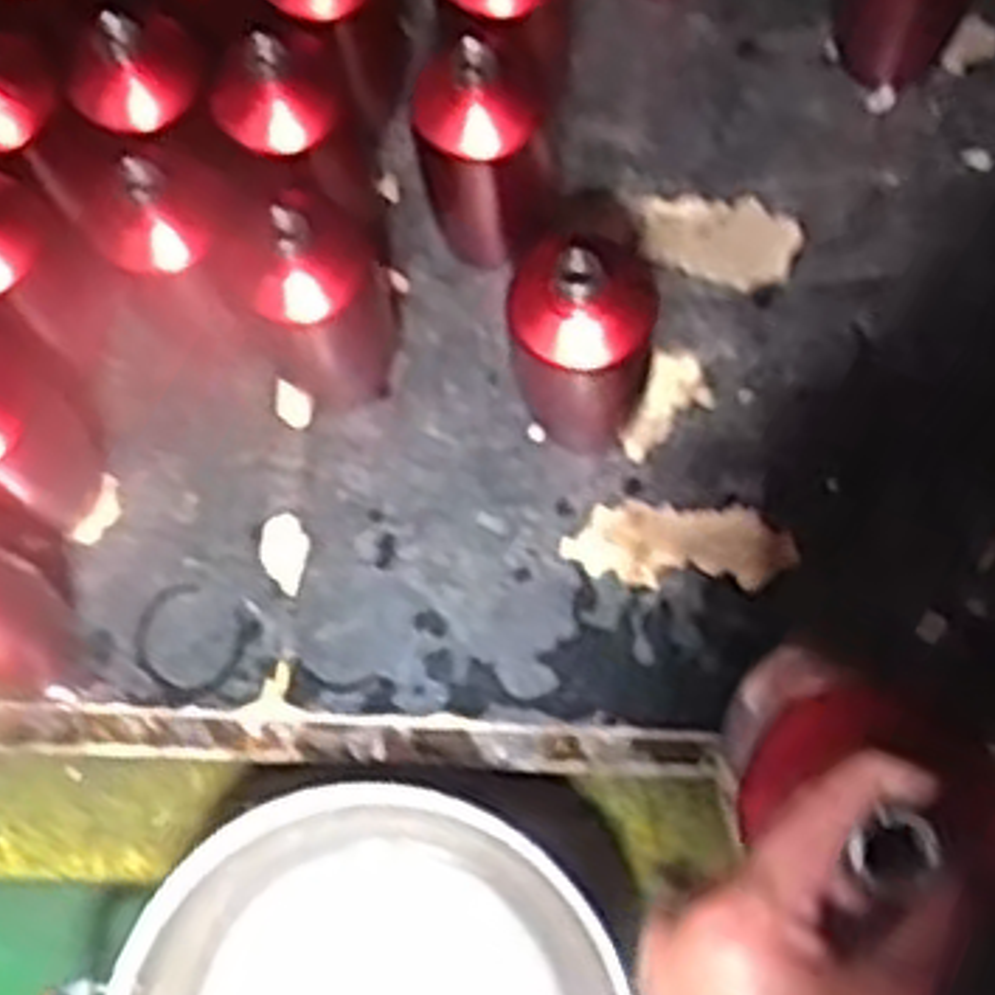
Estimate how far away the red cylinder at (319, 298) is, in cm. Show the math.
Edges: (269, 198), (382, 397)
True size: about 13.8 cm
Size in the image = sqrt((382 - 269)^2 + (397 - 198)^2) = 229 px
Focal length: about 1650 px
Distance = focal length * true size / size in the image = 1650 * 13.8 / 229 = 99.4 cm
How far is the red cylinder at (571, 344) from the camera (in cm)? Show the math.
Edges: (580, 232), (580, 453)
True size: about 12.8 cm
Size in the image = 453 - 232 = 221 px
Distance = focal length * true size / size in the image = 1650 * 12.8 / 221 = 95.6 cm
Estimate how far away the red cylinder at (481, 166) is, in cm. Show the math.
Edges: (449, 39), (510, 262)
True size: about 14.5 cm
Size in the image = sqrt((510 - 449)^2 + (262 - 39)^2) = 231 px
Distance = focal length * true size / size in the image = 1650 * 14.5 / 231 = 103.6 cm
